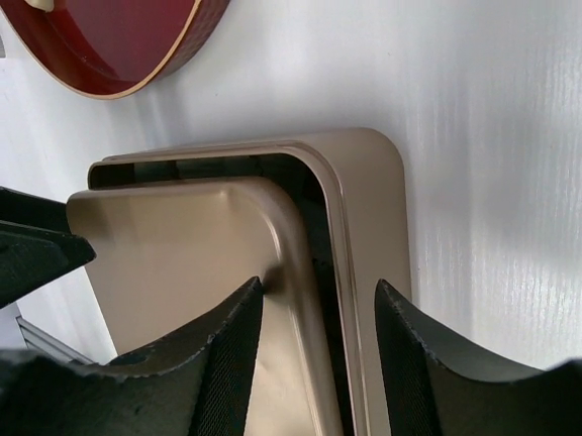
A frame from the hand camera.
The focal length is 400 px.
> In which lateral direction, left or right, does the red plate at pixel column 104, row 47 sit relative to the gripper?
a) left b) right
a
> Forward distance along the approach axis, fingertips to the red plate at pixel column 104, row 47?
a) 20.4 centimeters b) 68.9 centimeters c) 126.7 centimeters d) 37.5 centimeters
a
